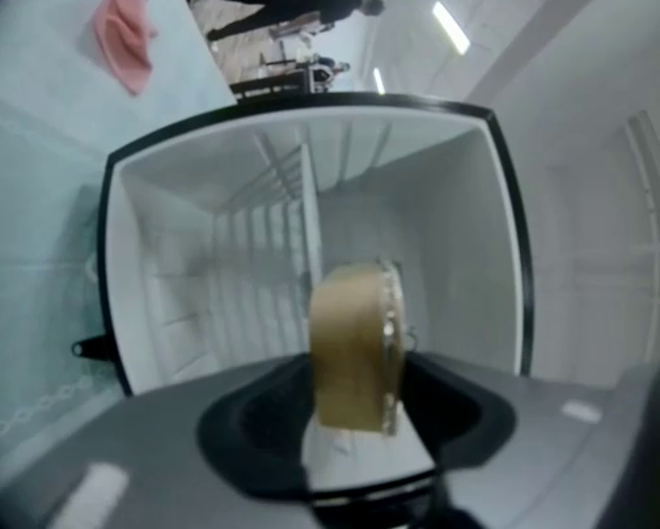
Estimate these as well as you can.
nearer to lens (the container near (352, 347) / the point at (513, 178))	container near (352, 347)
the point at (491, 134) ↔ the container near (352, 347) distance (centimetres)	25.3
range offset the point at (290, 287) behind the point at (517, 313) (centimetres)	20.0
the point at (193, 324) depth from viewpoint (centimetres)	26.9
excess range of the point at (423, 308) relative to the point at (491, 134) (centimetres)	20.0
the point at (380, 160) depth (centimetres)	22.8
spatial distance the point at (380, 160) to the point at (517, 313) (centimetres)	24.1
